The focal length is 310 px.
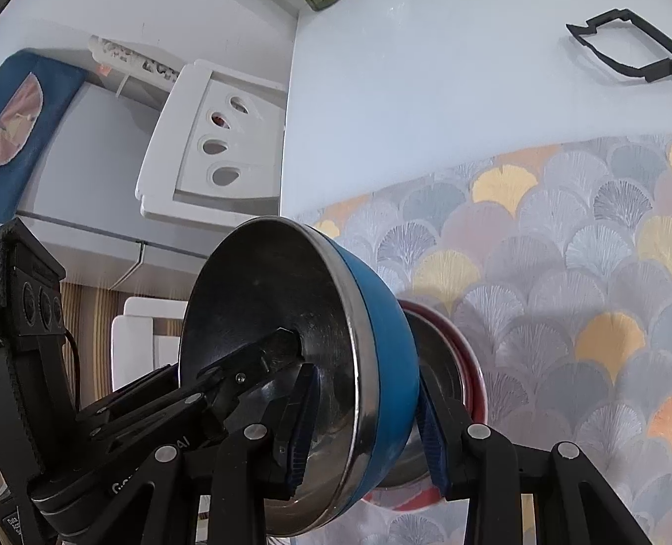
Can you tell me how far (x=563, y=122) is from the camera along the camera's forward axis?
0.20 meters

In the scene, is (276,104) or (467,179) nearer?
(467,179)

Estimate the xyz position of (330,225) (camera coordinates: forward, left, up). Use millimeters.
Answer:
(327, 7, 51)

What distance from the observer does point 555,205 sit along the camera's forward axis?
191mm

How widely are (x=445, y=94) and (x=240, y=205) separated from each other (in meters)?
0.35

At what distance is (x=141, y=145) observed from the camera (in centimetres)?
76.4

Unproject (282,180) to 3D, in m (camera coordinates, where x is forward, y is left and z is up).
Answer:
(0.415, 0.077, 0.130)

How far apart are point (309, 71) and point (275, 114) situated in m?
0.13

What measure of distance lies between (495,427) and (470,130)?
0.885 ft

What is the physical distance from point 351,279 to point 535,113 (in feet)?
0.87

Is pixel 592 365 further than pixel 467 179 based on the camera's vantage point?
No

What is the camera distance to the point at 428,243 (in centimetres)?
25.5

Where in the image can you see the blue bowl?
[386,340]

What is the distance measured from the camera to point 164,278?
3.014 feet

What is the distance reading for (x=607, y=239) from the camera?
0.530 ft

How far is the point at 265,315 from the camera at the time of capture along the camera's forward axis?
0.583 feet

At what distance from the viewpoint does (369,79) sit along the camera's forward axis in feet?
1.18

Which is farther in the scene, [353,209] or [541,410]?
[353,209]

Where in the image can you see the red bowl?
[460, 355]
